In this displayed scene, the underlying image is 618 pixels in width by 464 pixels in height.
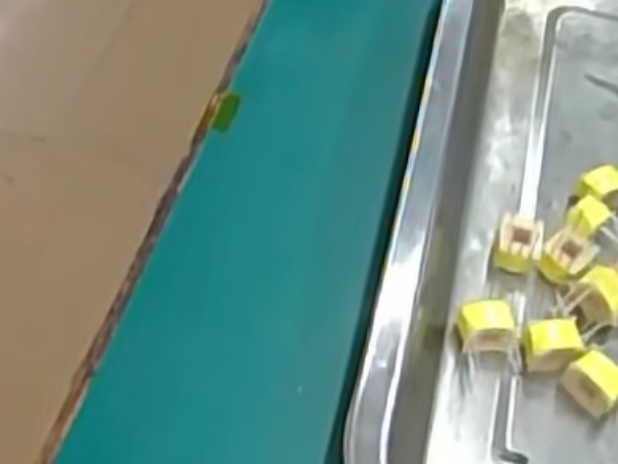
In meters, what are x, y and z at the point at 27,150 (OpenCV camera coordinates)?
(-0.338, -0.099, 1.265)

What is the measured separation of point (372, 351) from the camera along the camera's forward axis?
30.8 cm

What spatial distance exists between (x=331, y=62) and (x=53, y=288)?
879 mm

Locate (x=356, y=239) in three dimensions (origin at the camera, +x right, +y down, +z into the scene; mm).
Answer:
(16, 2, 352)

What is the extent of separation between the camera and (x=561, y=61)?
0.406 meters

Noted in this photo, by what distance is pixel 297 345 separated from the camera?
33.0cm

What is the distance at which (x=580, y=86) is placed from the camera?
1.308ft

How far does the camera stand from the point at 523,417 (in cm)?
32.5

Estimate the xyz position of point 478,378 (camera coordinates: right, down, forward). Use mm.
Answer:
(52, 45, 332)

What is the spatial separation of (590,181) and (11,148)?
3.322 ft

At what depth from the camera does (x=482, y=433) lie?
320 mm

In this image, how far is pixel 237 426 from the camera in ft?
1.035

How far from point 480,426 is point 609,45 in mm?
174

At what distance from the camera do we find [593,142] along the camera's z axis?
0.388 metres

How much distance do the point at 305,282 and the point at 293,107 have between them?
8.2 centimetres

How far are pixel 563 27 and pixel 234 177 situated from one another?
0.148m

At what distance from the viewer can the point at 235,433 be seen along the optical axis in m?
0.314
